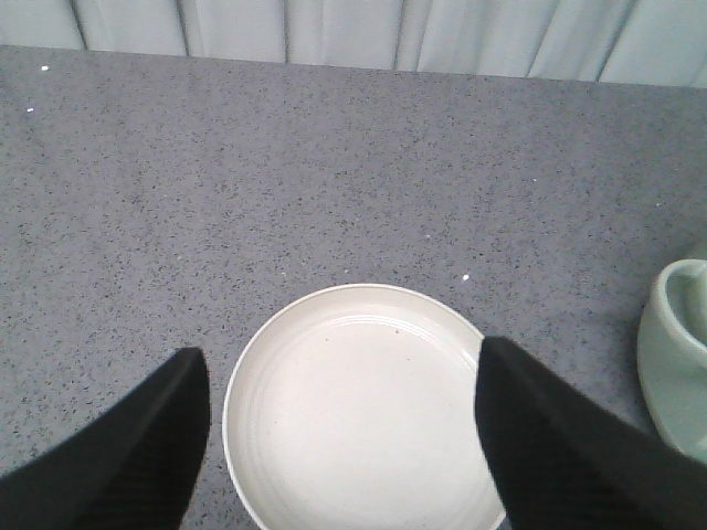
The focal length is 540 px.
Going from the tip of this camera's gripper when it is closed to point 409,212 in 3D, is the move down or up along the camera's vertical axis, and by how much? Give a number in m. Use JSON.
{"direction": "up", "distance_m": 0.057}

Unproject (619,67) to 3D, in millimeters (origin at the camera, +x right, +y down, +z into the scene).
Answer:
(318, -199, 636)

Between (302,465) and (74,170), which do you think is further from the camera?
(74,170)

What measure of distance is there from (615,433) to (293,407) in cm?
31.7

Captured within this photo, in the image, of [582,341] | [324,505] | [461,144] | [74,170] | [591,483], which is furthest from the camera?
[461,144]

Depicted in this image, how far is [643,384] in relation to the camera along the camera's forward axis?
14.64 inches

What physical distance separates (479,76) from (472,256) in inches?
10.73

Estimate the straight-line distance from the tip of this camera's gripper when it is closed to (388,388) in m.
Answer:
0.279

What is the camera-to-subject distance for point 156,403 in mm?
92

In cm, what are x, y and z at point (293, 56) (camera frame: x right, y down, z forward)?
(-5.7, -21.9, 65.3)

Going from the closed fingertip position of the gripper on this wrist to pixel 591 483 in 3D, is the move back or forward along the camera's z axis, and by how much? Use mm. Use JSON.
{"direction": "back", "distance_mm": 49}

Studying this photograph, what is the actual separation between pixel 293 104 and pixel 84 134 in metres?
0.216

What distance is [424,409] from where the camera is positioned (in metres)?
0.379

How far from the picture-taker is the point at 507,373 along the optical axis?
10.1cm

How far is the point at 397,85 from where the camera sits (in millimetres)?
632

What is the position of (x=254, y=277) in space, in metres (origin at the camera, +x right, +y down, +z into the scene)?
(-0.072, 0.030, 0.455)

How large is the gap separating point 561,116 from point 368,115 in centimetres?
21.2

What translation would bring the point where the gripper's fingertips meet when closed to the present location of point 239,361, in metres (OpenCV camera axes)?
(-0.070, 0.052, 0.255)

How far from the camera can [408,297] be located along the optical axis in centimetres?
41.8

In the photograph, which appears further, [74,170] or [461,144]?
[461,144]

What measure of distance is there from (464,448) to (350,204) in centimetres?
23.8

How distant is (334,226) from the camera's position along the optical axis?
19.42 inches

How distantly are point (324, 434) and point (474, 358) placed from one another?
118 millimetres

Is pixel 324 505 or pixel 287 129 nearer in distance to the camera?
pixel 324 505

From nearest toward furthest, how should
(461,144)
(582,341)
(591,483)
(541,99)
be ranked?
(591,483) → (582,341) → (461,144) → (541,99)

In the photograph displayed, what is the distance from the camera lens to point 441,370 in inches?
15.61

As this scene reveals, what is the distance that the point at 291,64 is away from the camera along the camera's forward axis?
2.137 ft
